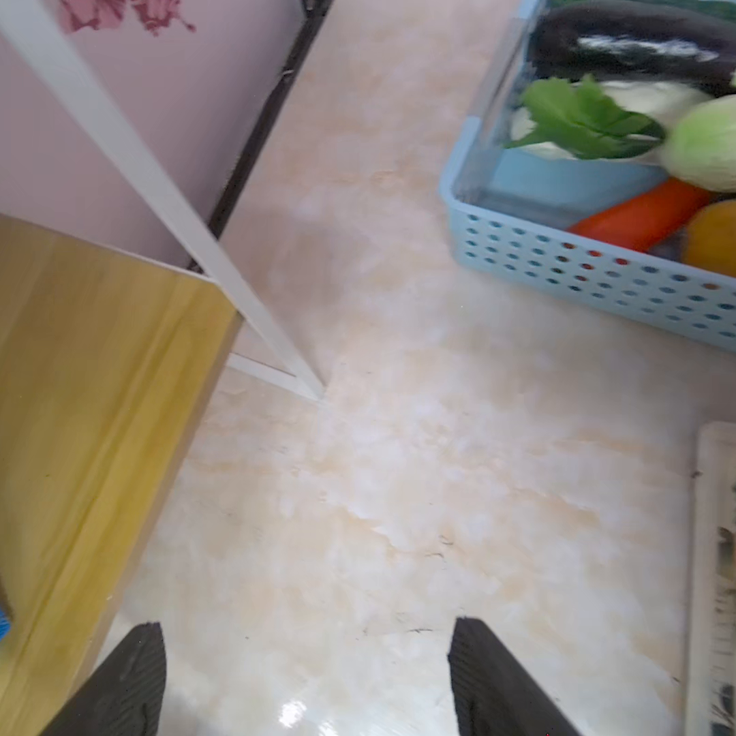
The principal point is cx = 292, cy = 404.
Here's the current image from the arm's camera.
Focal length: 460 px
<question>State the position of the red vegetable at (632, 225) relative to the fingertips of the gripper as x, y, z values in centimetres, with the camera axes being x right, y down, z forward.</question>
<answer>(22.1, -15.3, 21.0)</answer>
